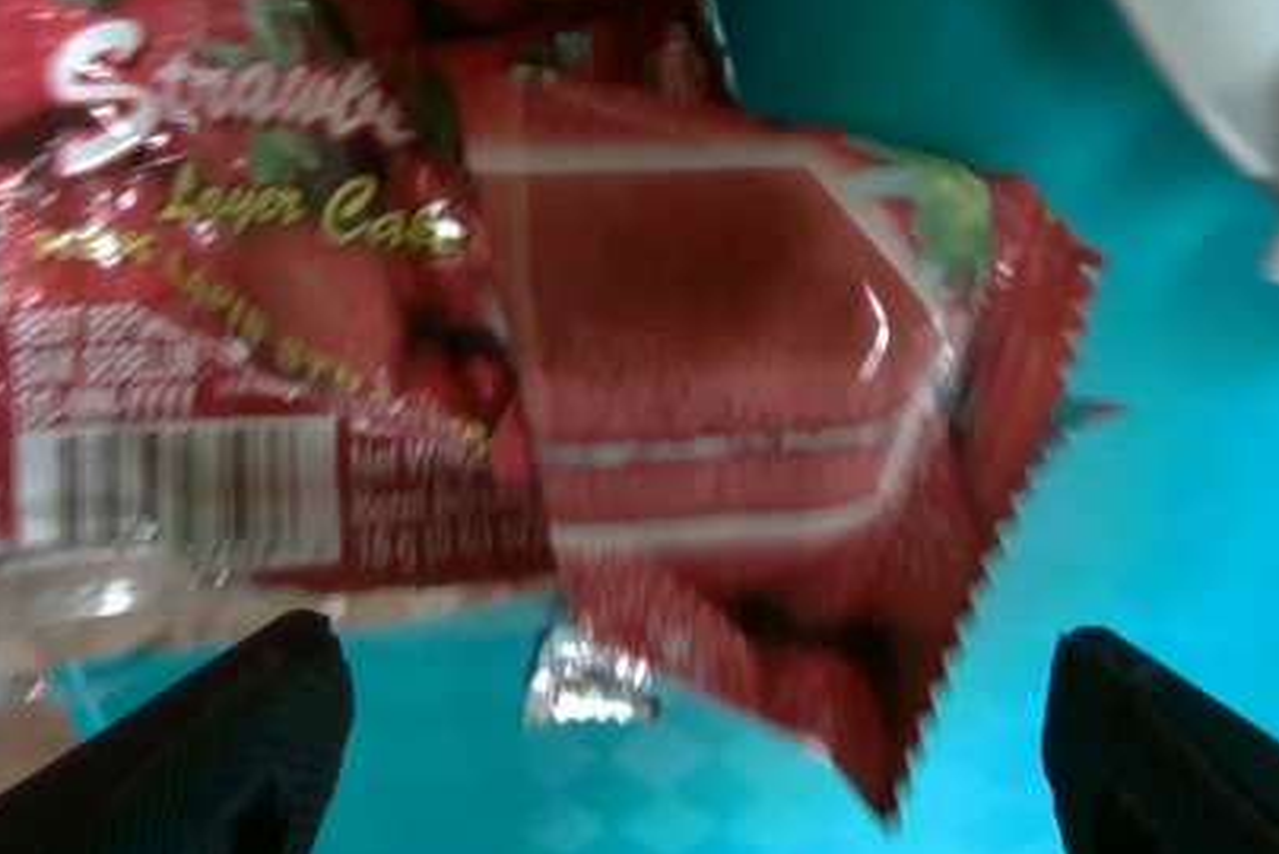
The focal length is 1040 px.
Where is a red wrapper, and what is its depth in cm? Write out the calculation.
Position in the image: (798, 296)
Edge pixels: (662, 669), (792, 132)
Apparent size = √((792 - 662)² + (669 - 132)²) = 553 px
Real size ≈ 5.0 cm
Depth = focal length · real size / apparent size = 1040 · 5.0 / 553 = 9.4 cm
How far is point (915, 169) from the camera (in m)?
0.09
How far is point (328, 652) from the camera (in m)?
0.09
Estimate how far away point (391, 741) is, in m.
0.16
